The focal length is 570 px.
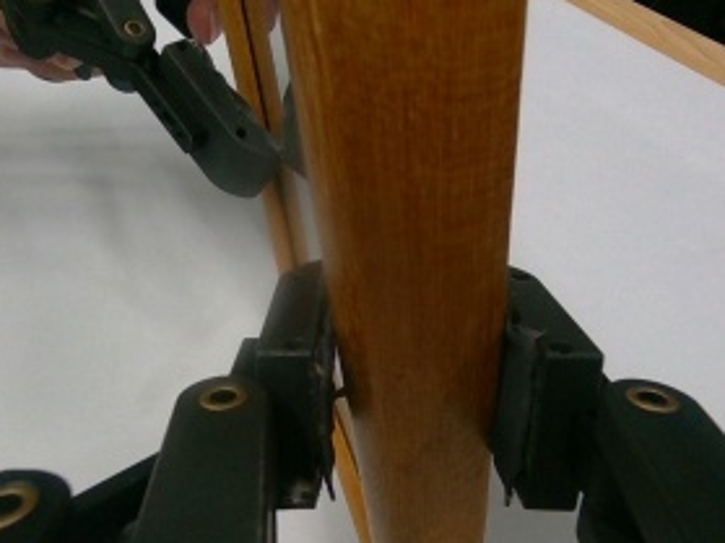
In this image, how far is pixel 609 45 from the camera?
0.401 m

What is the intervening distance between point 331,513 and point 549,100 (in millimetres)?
279

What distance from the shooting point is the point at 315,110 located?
6.1 cm

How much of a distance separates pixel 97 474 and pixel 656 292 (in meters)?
0.235

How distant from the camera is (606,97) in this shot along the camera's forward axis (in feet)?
1.165

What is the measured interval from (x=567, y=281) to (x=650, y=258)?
45 mm

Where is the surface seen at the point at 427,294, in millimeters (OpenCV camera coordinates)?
(8, 3, 72)

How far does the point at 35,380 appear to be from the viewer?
213 millimetres

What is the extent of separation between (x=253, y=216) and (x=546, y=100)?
198 millimetres

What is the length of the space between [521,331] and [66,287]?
0.737 ft

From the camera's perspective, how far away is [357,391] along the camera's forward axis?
0.083 meters

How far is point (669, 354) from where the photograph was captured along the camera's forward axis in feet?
0.747

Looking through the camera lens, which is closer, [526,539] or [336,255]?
[336,255]

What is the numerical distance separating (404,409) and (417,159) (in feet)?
0.121

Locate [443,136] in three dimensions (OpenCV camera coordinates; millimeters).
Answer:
(9, -14, 61)

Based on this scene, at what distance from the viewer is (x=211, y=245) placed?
263 mm

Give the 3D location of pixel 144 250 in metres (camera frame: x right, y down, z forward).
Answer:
(-0.102, -0.010, 0.261)

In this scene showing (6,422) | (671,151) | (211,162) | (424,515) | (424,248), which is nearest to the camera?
(424,248)

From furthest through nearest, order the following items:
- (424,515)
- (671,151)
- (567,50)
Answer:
1. (567,50)
2. (671,151)
3. (424,515)

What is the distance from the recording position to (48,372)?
21.6cm

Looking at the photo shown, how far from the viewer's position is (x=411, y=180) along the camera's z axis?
2.50 inches

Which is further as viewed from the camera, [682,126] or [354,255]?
[682,126]

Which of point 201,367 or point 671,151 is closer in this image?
point 201,367
